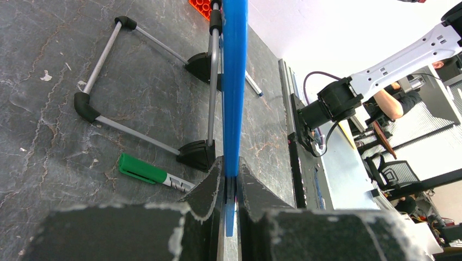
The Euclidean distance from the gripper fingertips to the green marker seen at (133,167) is 9.1cm.
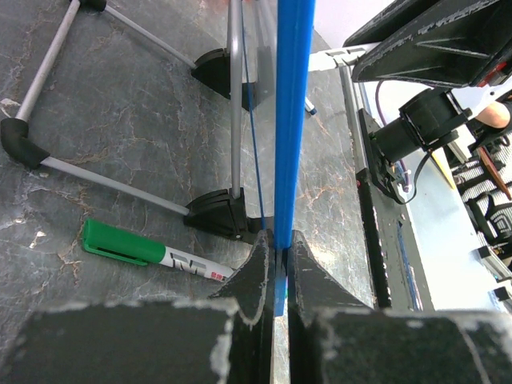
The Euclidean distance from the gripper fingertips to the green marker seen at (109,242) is 8.9cm.
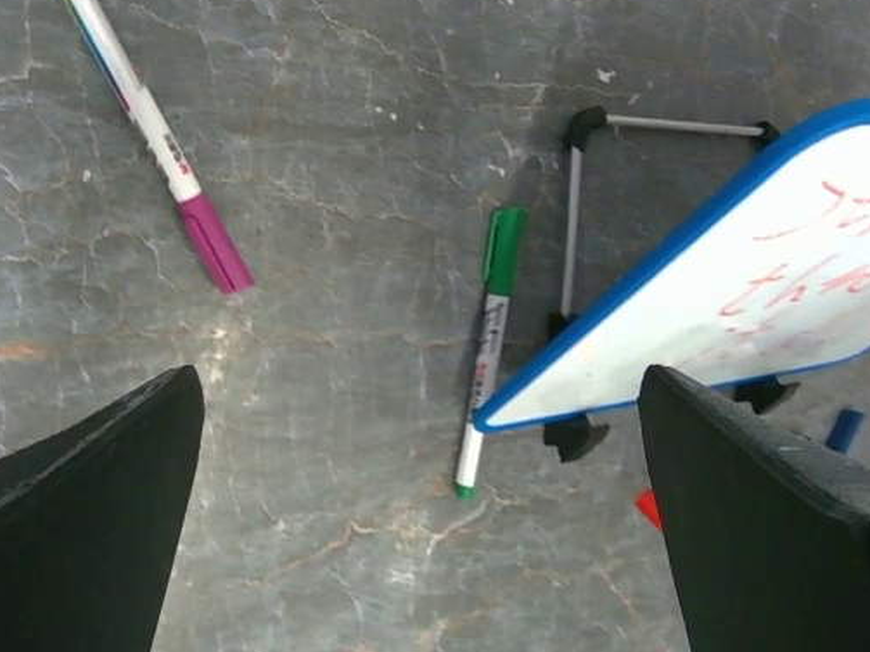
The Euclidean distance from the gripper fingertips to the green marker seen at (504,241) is 20.2cm.
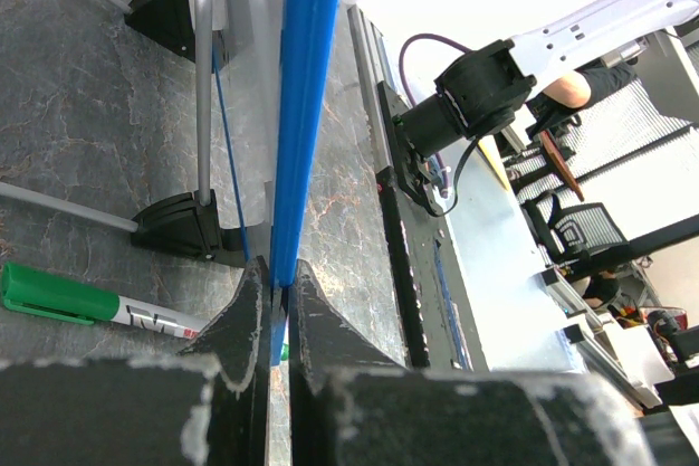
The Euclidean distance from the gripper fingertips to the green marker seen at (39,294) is 8.7cm.
